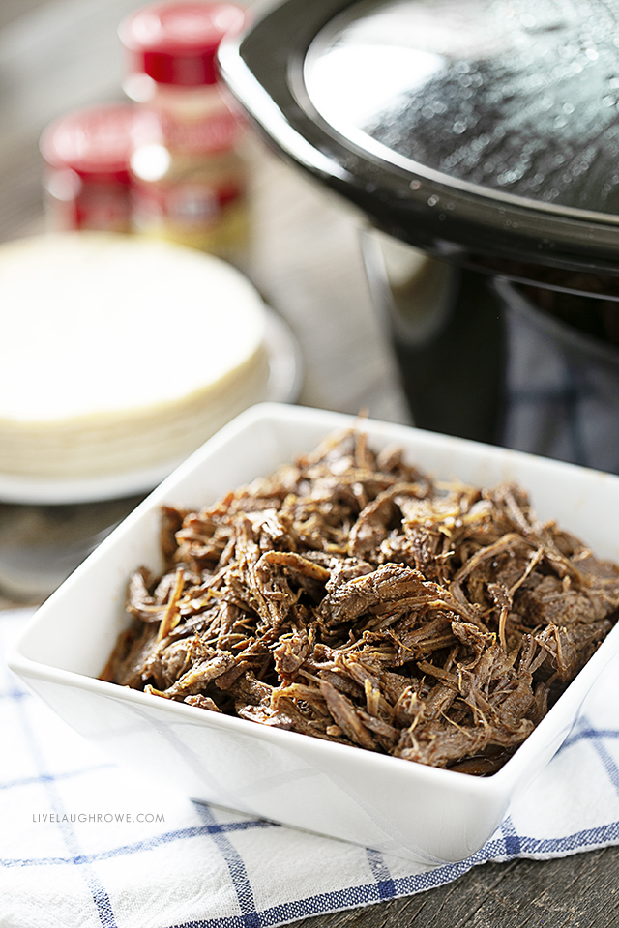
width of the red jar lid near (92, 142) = 2.0 inches.
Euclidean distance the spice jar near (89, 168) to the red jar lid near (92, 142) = 0.9 inches.
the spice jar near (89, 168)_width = 1.8 inches.
